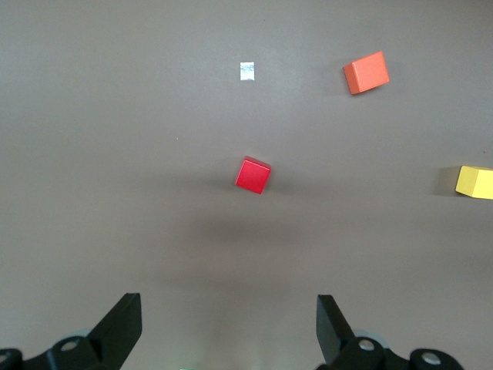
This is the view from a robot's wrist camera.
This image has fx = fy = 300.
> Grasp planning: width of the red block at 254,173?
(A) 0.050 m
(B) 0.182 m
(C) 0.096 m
A
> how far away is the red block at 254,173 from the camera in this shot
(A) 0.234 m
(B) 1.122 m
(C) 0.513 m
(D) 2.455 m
C
